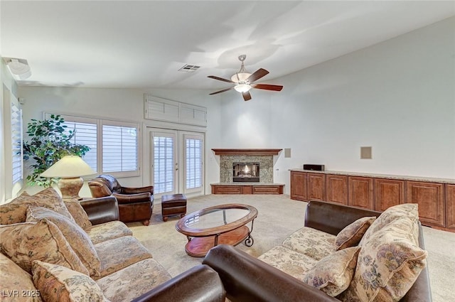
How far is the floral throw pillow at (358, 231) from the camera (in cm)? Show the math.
Edge pixels: (336, 250), (370, 216)
Physical size ≈ 39.8 cm
Size in pixels = √((370 − 336)² + (250 − 216)²) = 48 px
Focal length ≈ 200 px
Depth = focal length × physical size / size in pixels = 200 × 39.8 / 48 = 165.8 cm
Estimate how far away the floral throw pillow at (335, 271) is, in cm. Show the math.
Edge pixels: (358, 246), (332, 296)
Physical size ≈ 31.2 cm
Size in pixels = √((358 − 332)² + (296 − 246)²) = 56 px
Depth = focal length × physical size / size in pixels = 200 × 31.2 / 56 = 111.4 cm
